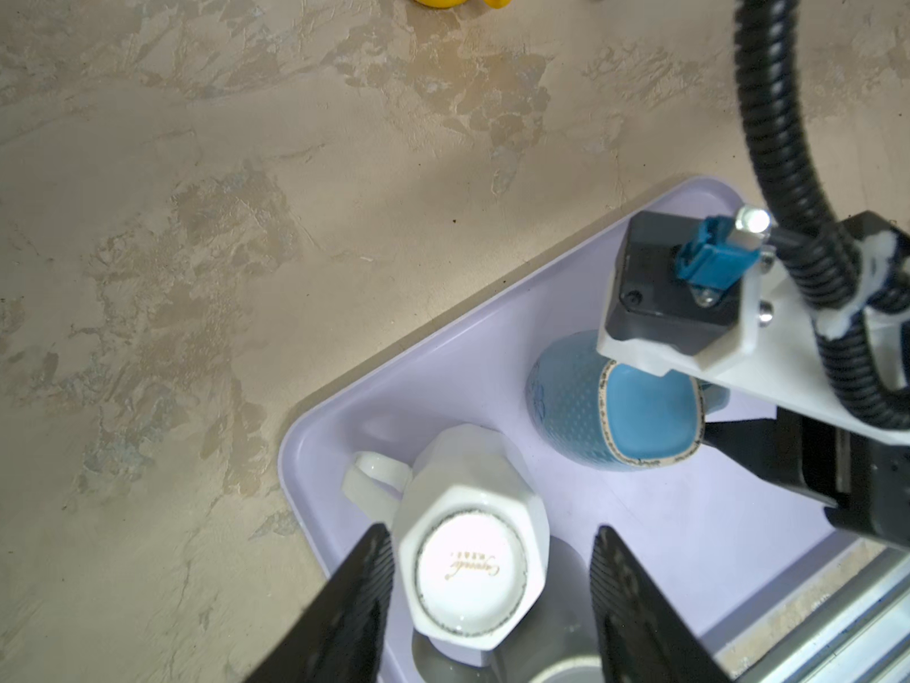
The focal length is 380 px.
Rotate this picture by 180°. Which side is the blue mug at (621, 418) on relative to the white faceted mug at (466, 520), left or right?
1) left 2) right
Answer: 1
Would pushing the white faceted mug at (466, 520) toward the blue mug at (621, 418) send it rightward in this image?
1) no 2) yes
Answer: 2
